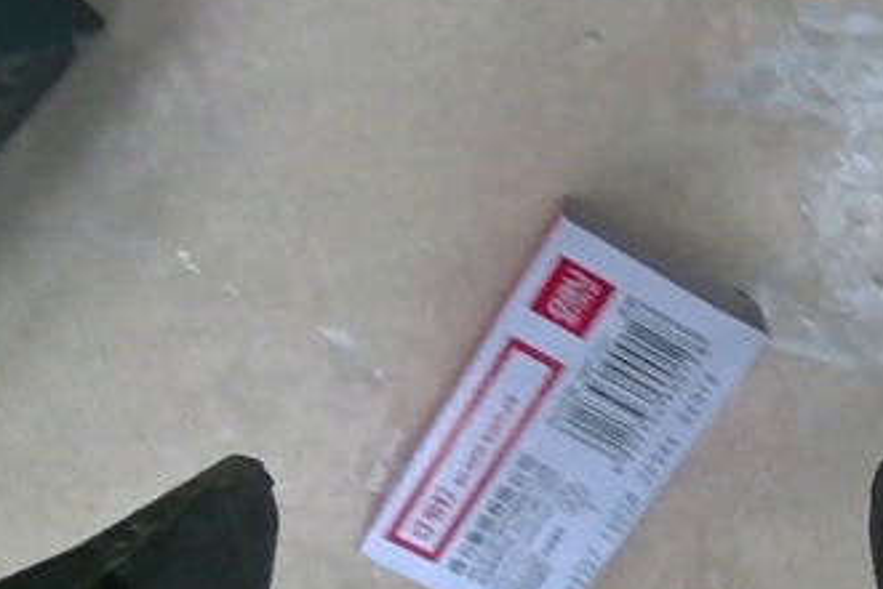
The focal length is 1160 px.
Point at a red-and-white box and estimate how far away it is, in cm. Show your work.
Position in the image: (614, 358)
Edge pixels: (467, 370), (660, 488)
Apparent span = √((660 − 467)² + (488 − 370)²) = 226 px
Actual span ≈ 3.7 cm
Depth = focal length × actual span / apparent span = 1160 × 3.7 / 226 = 19.0 cm
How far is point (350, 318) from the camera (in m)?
0.193
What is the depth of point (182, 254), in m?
0.188
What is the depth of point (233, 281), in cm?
19.0
